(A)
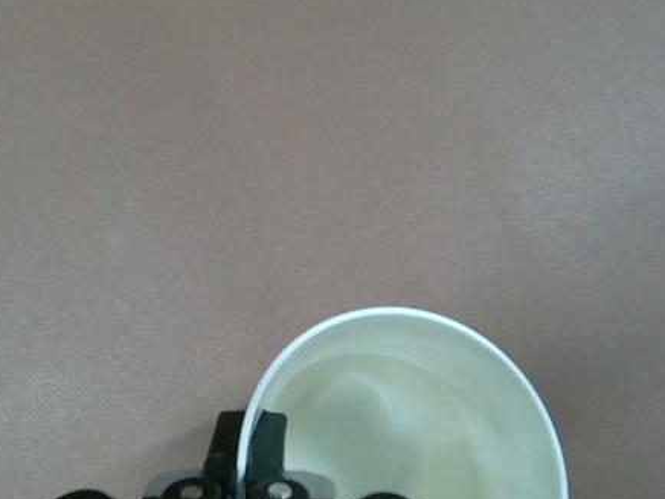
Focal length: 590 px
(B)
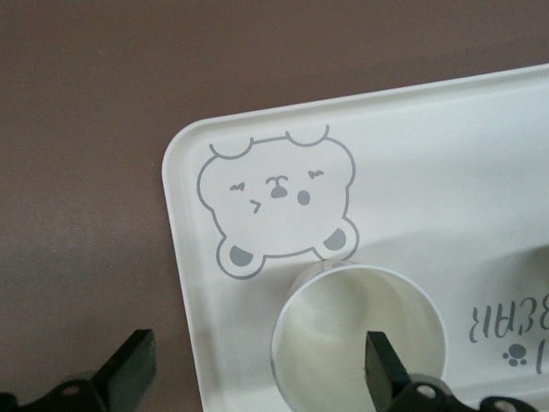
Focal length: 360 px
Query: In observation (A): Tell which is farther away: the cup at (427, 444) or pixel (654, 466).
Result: pixel (654, 466)
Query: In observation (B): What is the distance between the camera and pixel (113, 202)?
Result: 239 mm
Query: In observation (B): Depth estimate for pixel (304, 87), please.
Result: 238 mm
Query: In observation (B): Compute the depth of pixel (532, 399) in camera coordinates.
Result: 229 mm
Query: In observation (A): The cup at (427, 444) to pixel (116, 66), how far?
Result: 188 mm
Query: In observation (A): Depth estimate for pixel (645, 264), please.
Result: 242 mm
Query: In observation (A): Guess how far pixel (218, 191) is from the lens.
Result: 230 mm
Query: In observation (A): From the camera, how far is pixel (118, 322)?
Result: 214 mm
